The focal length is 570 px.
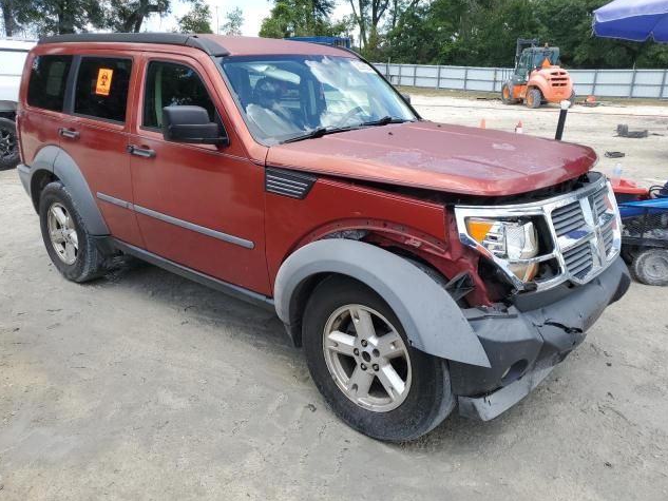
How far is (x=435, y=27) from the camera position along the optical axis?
172 feet

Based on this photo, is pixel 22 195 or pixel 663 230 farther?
pixel 22 195

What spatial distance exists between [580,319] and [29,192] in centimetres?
467

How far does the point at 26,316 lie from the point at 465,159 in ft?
11.5

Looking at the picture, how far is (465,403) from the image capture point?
260 cm

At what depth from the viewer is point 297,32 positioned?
154 ft

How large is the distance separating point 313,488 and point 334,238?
1.18 m

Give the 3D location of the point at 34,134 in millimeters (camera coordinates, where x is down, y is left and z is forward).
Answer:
(-998, 2576, 4938)

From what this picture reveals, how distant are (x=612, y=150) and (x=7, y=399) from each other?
39.3 feet

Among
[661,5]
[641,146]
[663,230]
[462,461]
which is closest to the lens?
[462,461]

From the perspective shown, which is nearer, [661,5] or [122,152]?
[122,152]

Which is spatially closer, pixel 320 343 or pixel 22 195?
pixel 320 343

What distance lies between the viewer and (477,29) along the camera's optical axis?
51.9m

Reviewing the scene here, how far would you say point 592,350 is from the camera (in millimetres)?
3824

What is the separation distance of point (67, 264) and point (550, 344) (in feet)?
13.4

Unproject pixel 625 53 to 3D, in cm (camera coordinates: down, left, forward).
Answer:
(-1438, -2122, 4188)

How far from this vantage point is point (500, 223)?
2.49m

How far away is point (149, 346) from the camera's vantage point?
12.9ft

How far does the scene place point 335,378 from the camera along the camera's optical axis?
305 centimetres

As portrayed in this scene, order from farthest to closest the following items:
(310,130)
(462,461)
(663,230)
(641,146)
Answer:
(641,146)
(663,230)
(310,130)
(462,461)

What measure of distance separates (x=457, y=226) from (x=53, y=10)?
34987 millimetres

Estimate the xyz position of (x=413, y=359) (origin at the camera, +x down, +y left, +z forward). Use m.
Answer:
(0.50, -0.36, 2.64)

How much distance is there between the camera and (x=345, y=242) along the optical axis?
280cm
